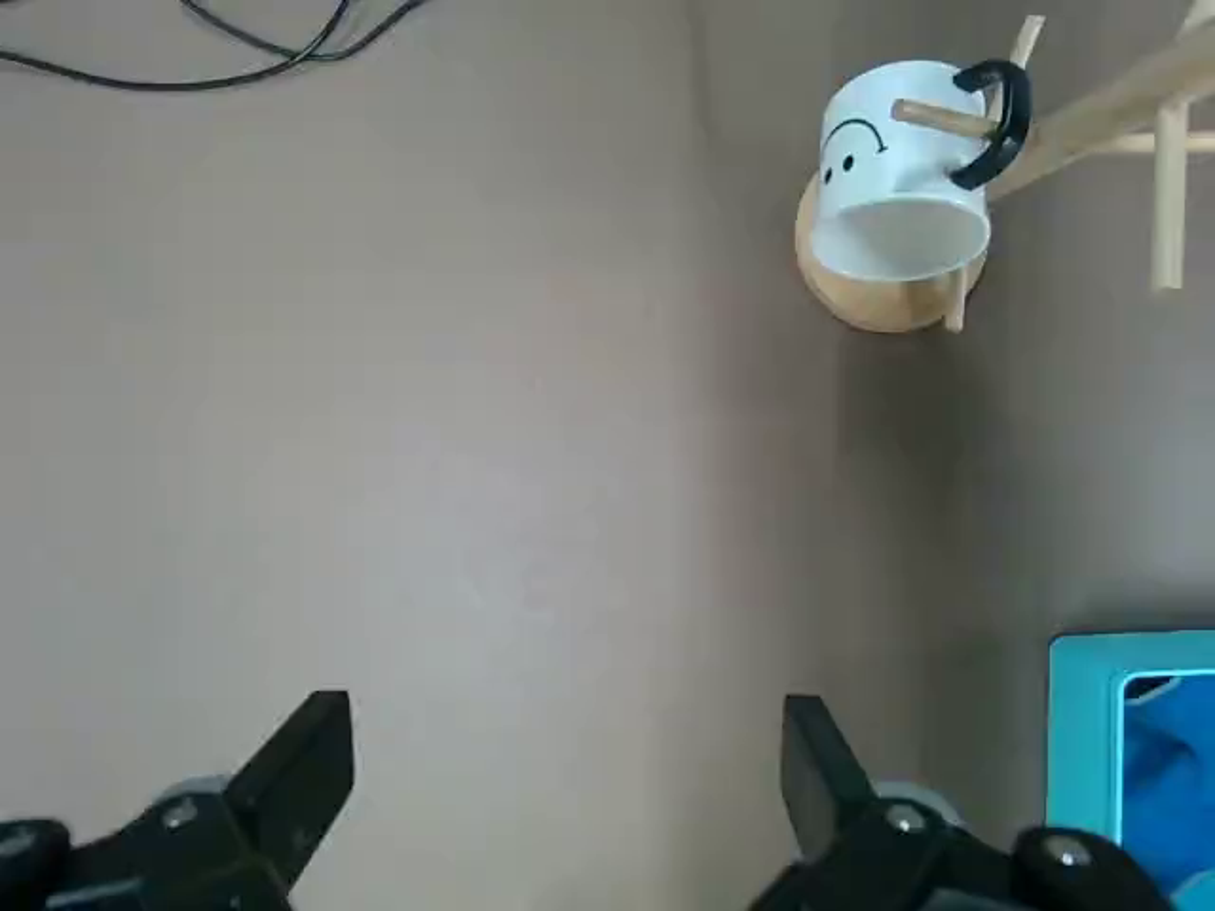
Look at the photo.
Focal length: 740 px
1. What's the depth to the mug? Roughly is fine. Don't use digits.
thirty-nine centimetres
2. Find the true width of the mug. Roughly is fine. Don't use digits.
nine centimetres
